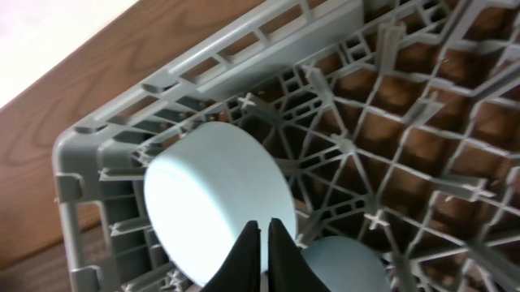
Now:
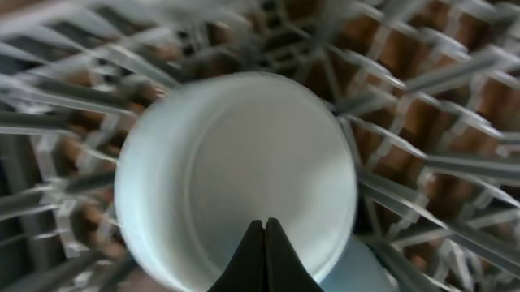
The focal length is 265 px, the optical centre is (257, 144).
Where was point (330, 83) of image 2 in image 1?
[339, 126]
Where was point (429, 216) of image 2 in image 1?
[442, 235]
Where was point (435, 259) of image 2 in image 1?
[459, 277]
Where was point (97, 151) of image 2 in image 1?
hidden
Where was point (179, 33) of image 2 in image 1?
[229, 105]
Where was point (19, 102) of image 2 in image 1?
[143, 159]
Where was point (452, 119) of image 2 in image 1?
[455, 145]
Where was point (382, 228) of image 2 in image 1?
[399, 247]
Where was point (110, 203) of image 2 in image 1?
hidden
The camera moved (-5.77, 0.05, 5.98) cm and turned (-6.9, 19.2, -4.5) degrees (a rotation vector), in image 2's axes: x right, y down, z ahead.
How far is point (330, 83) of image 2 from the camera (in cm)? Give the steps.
Match in image 1: (339, 126)
Lens distortion: small
Without the rotation = (339, 126) rotated by (6.9, -19.2, 4.5) degrees = (251, 98)
Parallax in x = 251 - 330 = -79 px
Pixels from centre = 251 - 257 = -6 px
Depth = (focal length * move right - pixels from centre * move ahead) / parallax = (265 * (-5.77) - (-6) * 5.98) / (-79) = (-1529.05 - (-35.88)) / (-79) = -1493.17 / (-79) = 18.9 cm
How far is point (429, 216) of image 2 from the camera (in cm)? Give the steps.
Match in image 1: (442, 235)
Lens distortion: small
Without the rotation = (442, 235) rotated by (6.9, -19.2, 4.5) degrees = (323, 199)
Parallax in x = 323 - 429 = -106 px
Pixels from centre = 323 - 257 = 66 px
Depth = (focal length * move right - pixels from centre * move ahead) / parallax = (265 * (-5.77) - 66 * 5.98) / (-106) = (-1529.05 - 394.68) / (-106) = -1923.73 / (-106) = 18.1 cm
